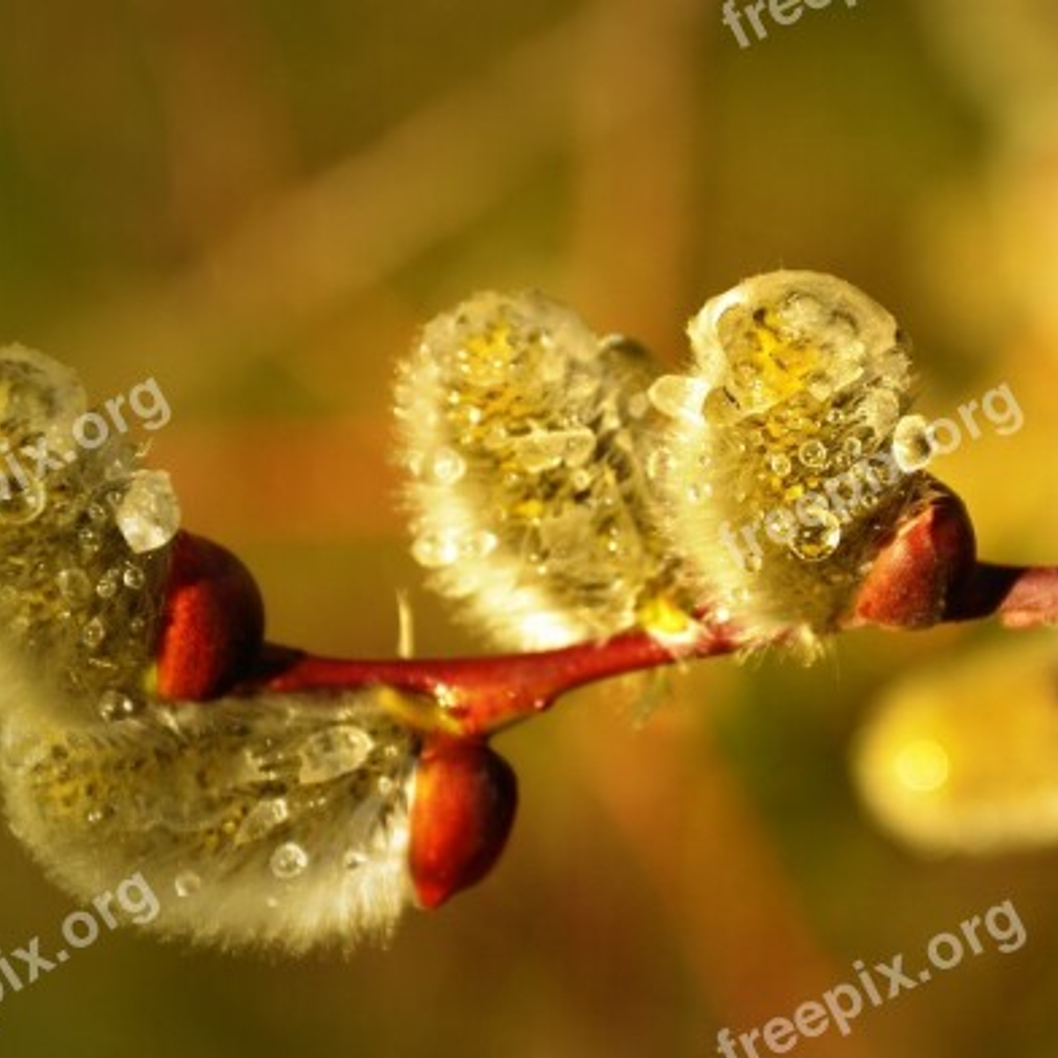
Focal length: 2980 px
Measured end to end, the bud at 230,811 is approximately 1.5cm.
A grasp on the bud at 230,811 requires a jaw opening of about 0.9cm.
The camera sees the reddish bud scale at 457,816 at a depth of 10.7cm.
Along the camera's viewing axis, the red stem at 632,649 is 10.9cm out.
